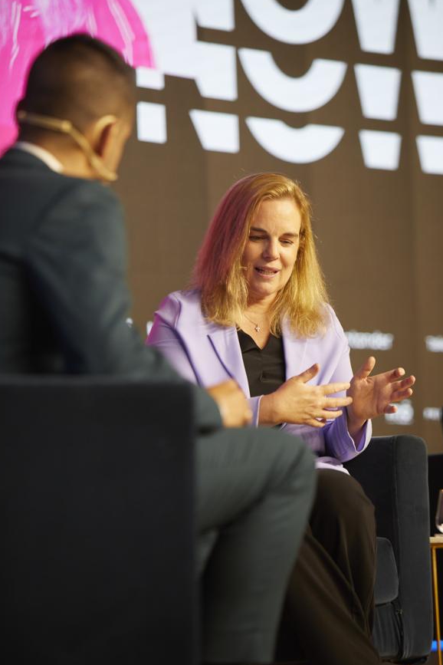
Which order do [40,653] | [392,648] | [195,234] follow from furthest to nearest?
[195,234] > [392,648] > [40,653]

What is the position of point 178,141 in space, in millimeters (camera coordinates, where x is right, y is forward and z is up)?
(-205, 9201, 904)

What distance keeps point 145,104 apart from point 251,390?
3876mm

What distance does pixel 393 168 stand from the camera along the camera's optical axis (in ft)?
33.8

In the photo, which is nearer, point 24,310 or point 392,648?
point 24,310

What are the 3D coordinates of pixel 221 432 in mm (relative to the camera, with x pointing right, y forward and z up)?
(-1, 2893, -149)

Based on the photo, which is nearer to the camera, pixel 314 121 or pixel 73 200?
pixel 73 200

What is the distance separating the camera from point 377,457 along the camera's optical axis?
17.9 feet

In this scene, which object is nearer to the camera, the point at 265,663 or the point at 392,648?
the point at 265,663

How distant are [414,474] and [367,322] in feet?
15.5

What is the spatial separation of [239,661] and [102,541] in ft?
1.09

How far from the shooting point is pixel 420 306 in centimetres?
1036

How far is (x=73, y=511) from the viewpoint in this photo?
2630mm

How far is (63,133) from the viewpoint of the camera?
301 cm

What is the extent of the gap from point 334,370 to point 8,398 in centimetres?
297

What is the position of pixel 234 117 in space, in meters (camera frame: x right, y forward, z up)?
(0.07, 9.45, 1.04)

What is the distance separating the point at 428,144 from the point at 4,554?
811 centimetres

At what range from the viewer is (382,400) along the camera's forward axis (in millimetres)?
5027

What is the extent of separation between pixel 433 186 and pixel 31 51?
2969 millimetres

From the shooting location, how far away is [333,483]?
15.2 feet

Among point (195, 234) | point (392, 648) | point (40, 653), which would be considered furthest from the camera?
point (195, 234)

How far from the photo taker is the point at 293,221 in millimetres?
5566

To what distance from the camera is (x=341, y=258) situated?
394 inches
